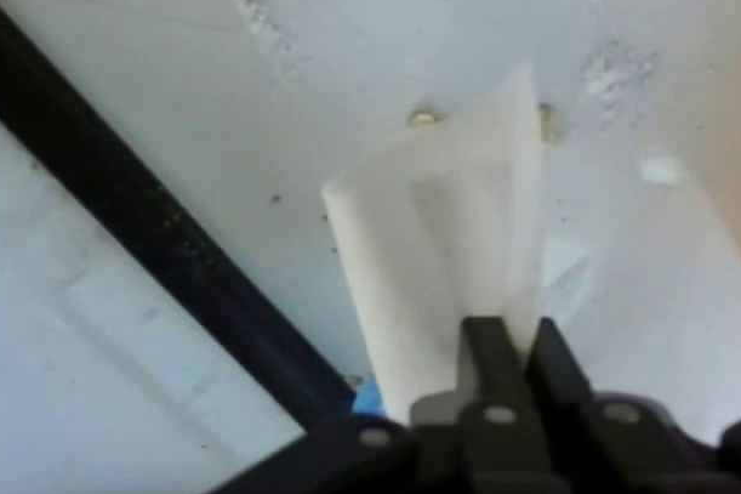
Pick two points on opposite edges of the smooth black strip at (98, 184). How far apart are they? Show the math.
Actual span ≈ 1.8 cm
Opposite edges: (80, 203), (132, 152)
Span in the image = √((132 − 80)² + (203 − 152)²) = 73 px
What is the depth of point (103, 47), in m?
0.21
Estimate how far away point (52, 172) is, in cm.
22.1
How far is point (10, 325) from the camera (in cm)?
24.7
